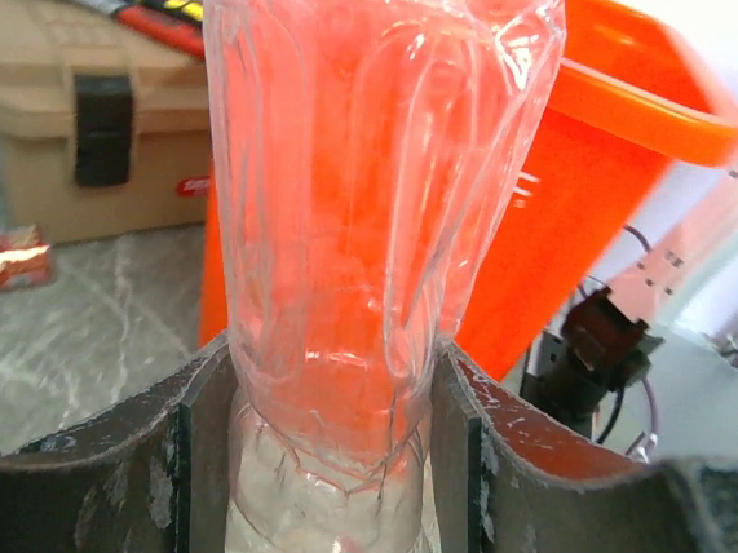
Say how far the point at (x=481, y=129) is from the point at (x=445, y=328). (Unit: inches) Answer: 1.9 inches
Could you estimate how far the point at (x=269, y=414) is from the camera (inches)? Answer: 5.1 inches
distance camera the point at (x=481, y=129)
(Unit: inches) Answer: 4.4 inches
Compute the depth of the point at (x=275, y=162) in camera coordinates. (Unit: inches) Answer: 4.4 inches
